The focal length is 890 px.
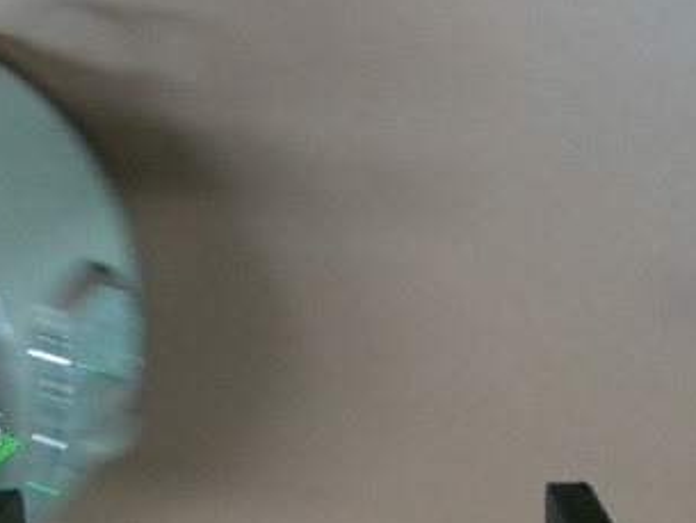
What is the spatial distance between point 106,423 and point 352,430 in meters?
0.131

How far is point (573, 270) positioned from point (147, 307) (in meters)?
0.209

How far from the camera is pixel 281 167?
0.412 m

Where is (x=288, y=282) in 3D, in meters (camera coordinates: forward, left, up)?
(0.432, 0.029, -0.009)

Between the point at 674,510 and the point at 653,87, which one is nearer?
the point at 653,87

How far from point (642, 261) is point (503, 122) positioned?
0.300ft

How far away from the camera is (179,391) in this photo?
0.462 m

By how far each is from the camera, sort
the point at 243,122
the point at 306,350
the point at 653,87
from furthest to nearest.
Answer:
the point at 306,350, the point at 243,122, the point at 653,87

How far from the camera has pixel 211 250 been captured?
0.432 metres

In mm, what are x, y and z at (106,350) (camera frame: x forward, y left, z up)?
(372, 101, -37)

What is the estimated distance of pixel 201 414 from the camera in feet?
1.527

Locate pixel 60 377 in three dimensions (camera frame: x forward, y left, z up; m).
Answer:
(0.339, 0.109, -0.044)

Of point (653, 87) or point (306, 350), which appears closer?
point (653, 87)

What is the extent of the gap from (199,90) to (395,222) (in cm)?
11.0

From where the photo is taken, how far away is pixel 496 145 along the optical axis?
39.6 cm

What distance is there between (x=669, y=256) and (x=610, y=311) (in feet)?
0.122

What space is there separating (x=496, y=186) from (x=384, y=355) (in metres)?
0.101

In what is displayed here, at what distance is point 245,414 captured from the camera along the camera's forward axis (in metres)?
0.462

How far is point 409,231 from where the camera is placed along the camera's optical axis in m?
0.416

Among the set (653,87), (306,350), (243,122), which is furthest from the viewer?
(306,350)

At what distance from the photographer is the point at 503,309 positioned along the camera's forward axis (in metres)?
0.423

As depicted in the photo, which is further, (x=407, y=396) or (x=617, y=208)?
(x=407, y=396)

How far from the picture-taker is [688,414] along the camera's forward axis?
43.0 centimetres
